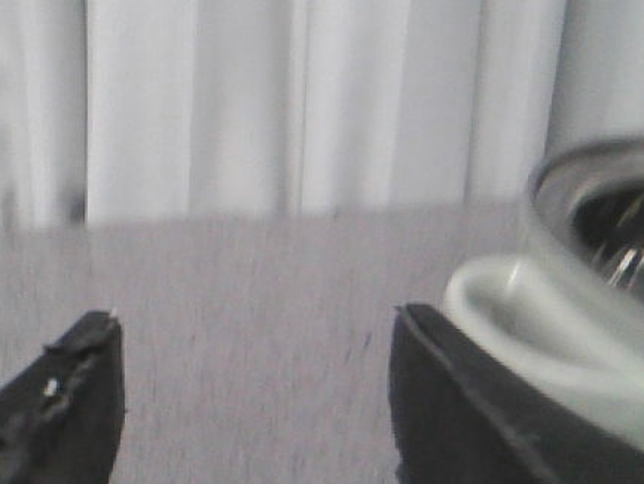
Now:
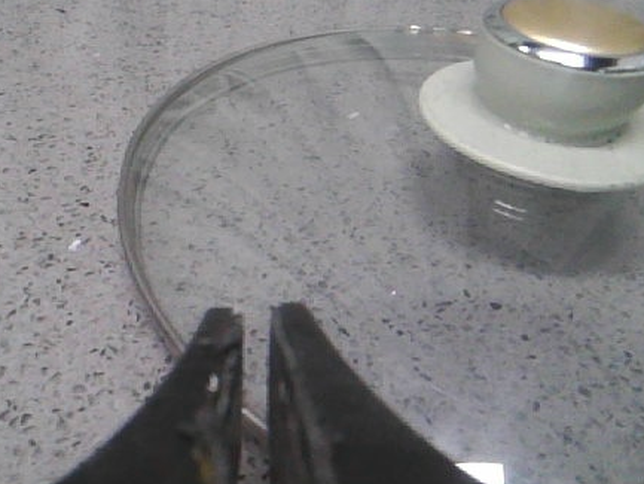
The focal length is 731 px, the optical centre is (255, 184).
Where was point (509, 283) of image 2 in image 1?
out of view
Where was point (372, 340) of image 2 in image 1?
out of view
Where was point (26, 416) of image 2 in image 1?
out of view
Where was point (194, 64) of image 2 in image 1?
out of view
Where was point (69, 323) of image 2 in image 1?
out of view
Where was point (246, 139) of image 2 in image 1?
out of view
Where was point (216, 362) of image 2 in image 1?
on the gripper
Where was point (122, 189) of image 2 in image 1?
out of view
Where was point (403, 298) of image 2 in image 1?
out of view
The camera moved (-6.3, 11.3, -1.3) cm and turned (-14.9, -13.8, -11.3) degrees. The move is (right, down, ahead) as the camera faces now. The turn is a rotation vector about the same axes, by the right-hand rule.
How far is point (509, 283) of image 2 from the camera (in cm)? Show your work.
Match in image 1: out of view, so can't triangulate
Estimated depth ≈ 20.5 cm
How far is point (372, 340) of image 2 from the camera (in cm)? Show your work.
Match in image 1: out of view, so can't triangulate
Estimated depth ≈ 18.4 cm
